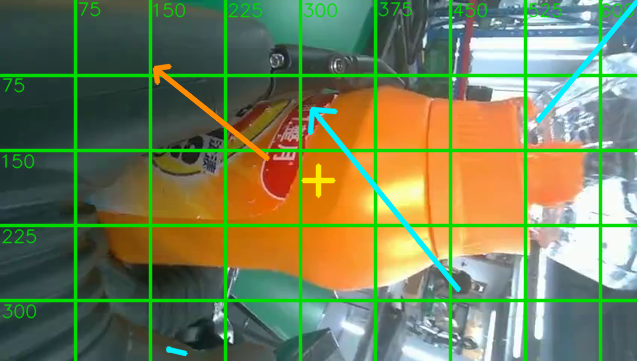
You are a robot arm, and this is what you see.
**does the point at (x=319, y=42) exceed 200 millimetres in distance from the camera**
Yep.

